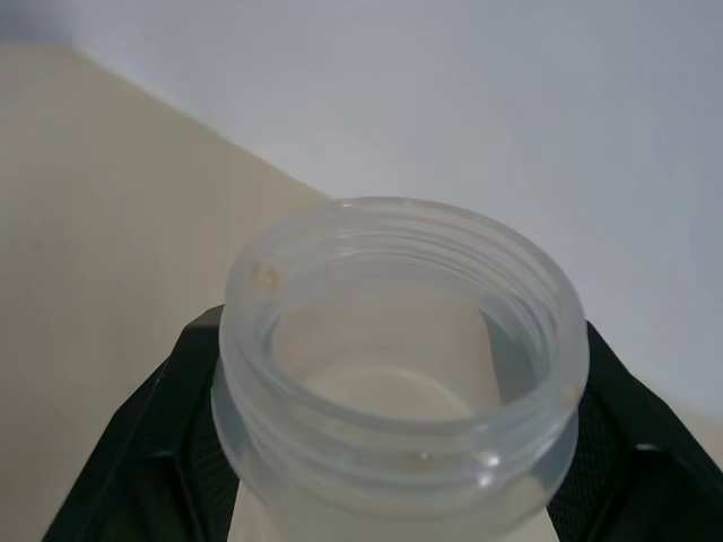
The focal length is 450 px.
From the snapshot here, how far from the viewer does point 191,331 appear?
71 mm

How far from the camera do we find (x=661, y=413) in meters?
0.07

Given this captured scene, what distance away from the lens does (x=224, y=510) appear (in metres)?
0.07

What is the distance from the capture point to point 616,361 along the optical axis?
2.79 inches

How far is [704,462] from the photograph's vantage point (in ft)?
0.20

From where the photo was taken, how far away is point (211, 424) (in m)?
0.06

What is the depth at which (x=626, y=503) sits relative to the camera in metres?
0.06

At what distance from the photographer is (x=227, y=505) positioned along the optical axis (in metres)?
0.07

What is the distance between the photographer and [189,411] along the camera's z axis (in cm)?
6.0
